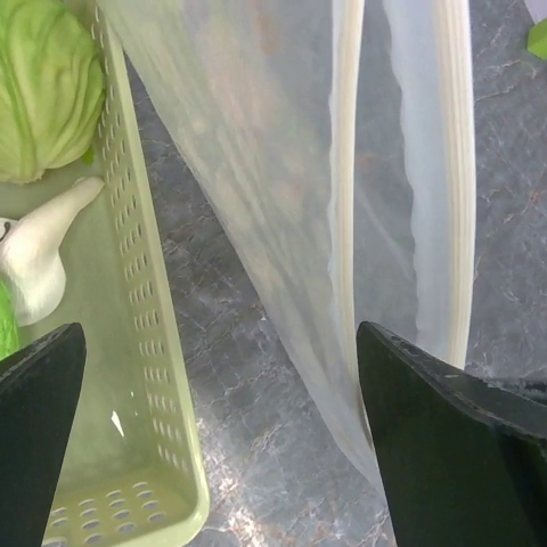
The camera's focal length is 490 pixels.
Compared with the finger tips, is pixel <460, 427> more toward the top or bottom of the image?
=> Pixel <460, 427> is nearer the bottom of the image than the finger tips.
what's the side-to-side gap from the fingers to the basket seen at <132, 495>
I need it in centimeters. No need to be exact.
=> I'd say 5cm left.
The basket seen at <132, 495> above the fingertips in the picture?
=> No.
